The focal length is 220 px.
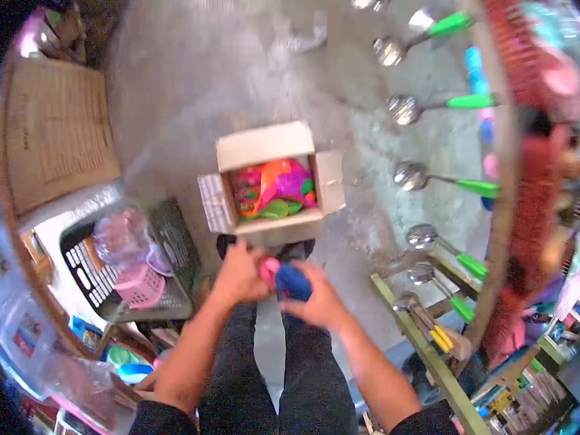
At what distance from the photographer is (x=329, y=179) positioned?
724 mm

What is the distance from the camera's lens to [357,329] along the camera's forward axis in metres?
0.327

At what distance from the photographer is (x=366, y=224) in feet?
3.035

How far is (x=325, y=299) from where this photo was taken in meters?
0.361

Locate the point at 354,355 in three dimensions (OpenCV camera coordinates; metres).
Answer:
(0.104, 0.229, 0.308)

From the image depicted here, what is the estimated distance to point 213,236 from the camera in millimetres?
775

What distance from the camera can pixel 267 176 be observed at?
74.0 centimetres

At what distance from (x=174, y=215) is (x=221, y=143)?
0.305 metres

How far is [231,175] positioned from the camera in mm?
766

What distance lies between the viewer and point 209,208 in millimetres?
720

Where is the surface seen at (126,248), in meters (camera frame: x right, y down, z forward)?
(-0.588, 0.108, 0.640)

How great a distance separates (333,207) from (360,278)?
45.2cm

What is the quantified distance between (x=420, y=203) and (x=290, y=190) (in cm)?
60.9

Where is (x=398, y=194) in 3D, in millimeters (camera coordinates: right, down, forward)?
(465, -100, 877)

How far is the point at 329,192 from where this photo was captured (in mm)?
725

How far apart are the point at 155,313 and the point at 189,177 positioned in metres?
0.553
